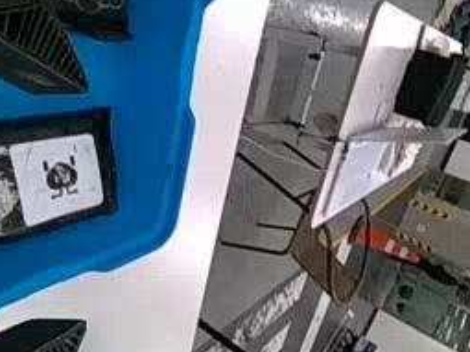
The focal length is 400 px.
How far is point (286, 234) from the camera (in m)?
3.141
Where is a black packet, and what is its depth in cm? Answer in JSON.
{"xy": [11, 177], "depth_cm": 25.4}
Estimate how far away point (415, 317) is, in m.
10.253
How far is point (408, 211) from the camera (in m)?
8.006
